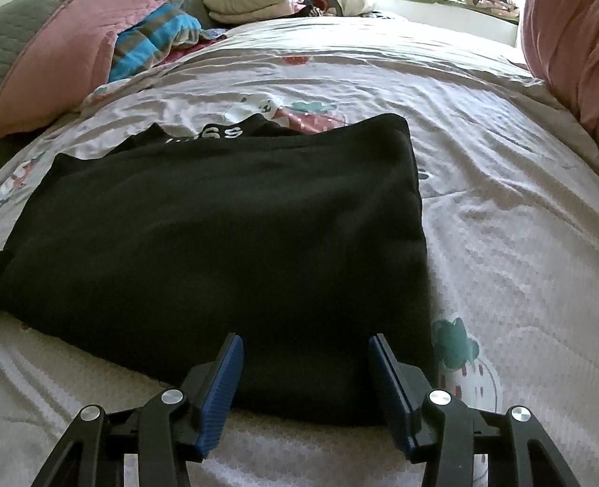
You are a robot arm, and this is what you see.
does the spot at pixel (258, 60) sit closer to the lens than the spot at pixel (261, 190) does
No.
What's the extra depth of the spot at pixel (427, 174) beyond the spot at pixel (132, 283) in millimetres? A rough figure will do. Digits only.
81
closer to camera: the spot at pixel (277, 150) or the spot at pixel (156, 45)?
spot at pixel (277, 150)
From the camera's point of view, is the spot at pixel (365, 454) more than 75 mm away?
Yes.
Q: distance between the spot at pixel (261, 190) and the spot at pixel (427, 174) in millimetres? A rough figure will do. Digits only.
137
